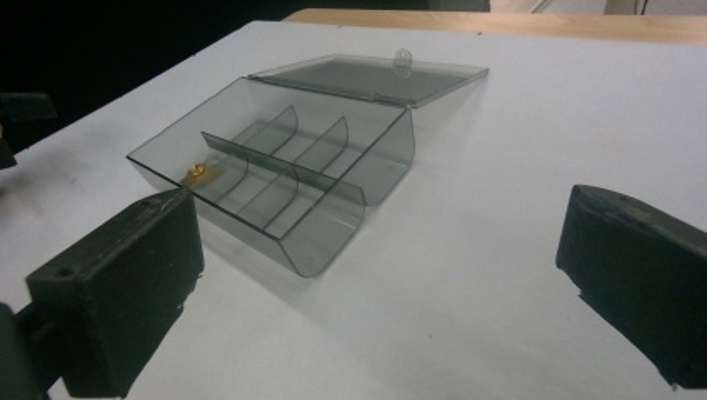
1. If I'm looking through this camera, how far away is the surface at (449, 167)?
Roughly 24.8 cm
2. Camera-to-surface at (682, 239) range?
Roughly 6.1 cm
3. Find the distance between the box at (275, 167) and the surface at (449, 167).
Roughly 12.6 cm
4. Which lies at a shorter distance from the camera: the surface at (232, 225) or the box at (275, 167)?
The surface at (232, 225)
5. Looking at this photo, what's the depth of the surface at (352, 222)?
Roughly 21.8 cm
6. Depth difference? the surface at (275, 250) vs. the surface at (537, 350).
Roughly 3.3 cm
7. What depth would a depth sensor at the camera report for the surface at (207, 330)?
Roughly 20.1 cm
